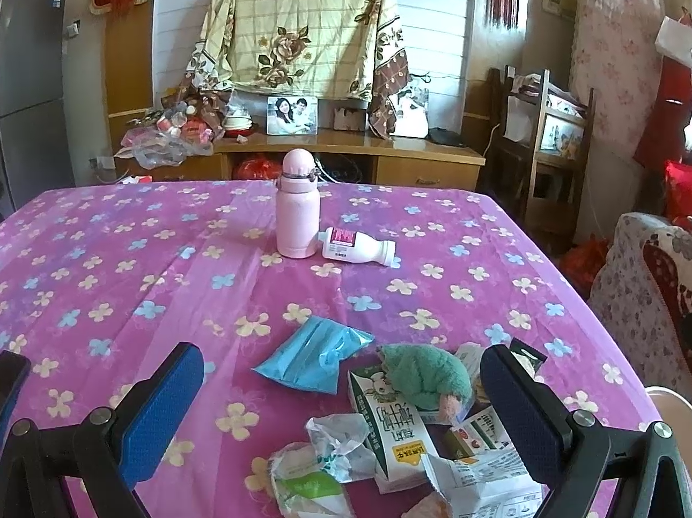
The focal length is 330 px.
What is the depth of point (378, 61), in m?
1.313
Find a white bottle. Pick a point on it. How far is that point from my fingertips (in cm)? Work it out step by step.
Where the fingertips would meet: at (341, 344), depth ~ 13.1 cm
White bottle: at (358, 250), depth ~ 49.7 cm
Forward = object depth - fingertip depth = 49.7 - 13.1 = 36.6 cm
Right of the fingertips ~ 2.4 cm
Down from the fingertips ~ -4.5 cm
Distance = sqrt(forward**2 + right**2 + down**2) = sqrt(36.6**2 + 2.4**2 + (-4.5)**2) = 37.0 cm
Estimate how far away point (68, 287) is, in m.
0.404
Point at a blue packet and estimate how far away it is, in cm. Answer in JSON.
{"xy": [311, 361], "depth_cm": 31.4}
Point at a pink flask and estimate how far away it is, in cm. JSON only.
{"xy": [296, 213], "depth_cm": 48.4}
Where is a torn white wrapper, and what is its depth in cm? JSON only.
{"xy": [483, 500], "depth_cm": 16.4}
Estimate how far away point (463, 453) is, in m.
0.233
